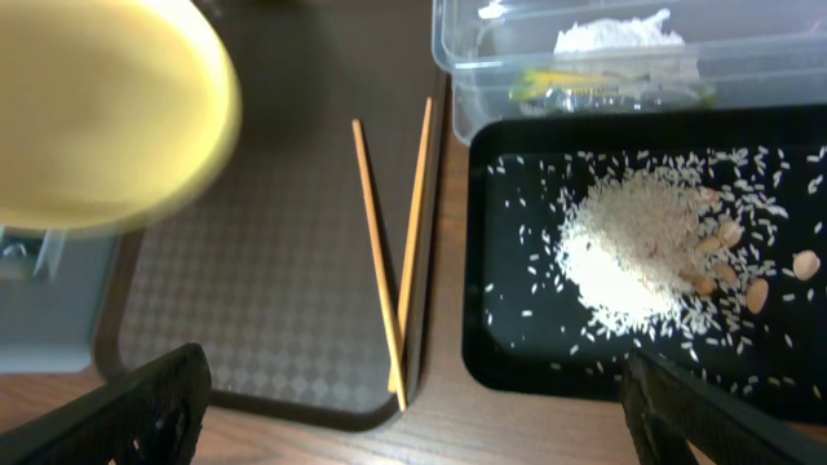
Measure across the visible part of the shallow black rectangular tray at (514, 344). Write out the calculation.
Actual span ≈ 20.9 cm
Opposite edges: (467, 264), (791, 264)
Span in pixels = 791 − 467 = 324 px
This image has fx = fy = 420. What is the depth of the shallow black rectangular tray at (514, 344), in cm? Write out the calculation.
Depth = focal length × actual span / span in pixels = 420 × 20.9 / 324 = 27.1 cm
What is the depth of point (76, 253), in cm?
36.3
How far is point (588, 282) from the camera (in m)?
0.296
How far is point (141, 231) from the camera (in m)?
0.400
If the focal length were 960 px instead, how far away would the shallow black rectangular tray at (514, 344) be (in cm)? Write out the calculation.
Depth = focal length × actual span / span in pixels = 960 × 20.9 / 324 = 61.9 cm
